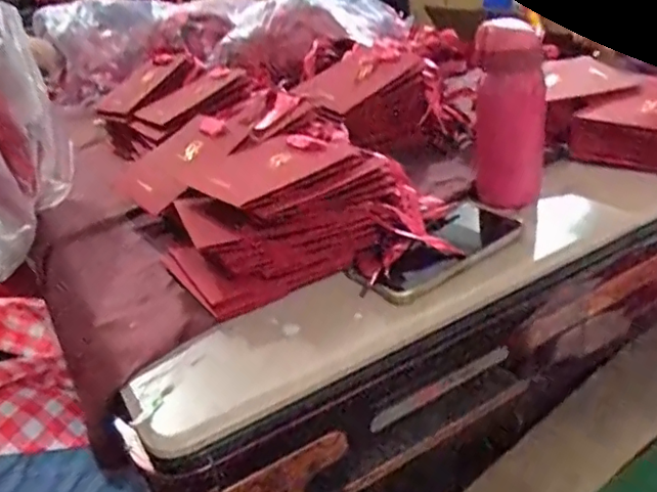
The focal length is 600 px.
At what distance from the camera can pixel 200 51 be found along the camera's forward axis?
44.57 inches

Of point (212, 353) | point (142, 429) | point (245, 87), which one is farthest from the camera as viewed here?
point (245, 87)

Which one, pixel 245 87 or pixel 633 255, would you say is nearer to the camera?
pixel 633 255

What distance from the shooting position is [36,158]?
0.706 meters

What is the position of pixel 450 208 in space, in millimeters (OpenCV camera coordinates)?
(121, -38, 596)

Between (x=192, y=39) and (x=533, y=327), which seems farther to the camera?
(x=192, y=39)

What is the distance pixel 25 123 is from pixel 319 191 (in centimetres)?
40.1

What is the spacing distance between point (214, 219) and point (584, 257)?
1.179ft

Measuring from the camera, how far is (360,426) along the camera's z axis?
1.534 feet

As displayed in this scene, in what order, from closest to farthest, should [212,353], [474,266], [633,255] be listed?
[212,353] < [474,266] < [633,255]

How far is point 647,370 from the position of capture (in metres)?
0.734

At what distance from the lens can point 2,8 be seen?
681 millimetres

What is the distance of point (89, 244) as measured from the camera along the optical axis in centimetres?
65.9

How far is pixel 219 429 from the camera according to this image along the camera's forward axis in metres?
0.409

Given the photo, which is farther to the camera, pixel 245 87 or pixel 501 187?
pixel 245 87

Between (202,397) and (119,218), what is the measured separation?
1.062 ft

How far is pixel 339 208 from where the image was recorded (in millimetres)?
549

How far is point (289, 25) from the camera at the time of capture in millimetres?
1061

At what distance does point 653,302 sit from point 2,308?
32.78 inches

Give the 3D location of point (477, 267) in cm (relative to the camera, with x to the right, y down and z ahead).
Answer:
(13.1, 1.9, 52.8)

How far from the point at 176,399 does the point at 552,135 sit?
519 mm

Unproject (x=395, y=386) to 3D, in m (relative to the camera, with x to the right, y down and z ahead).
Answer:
(0.053, 0.111, 0.477)

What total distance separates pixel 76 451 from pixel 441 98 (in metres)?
0.608
